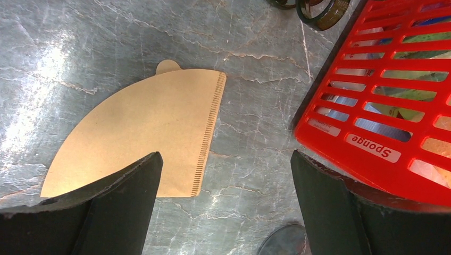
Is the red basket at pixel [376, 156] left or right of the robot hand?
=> Right, I think.
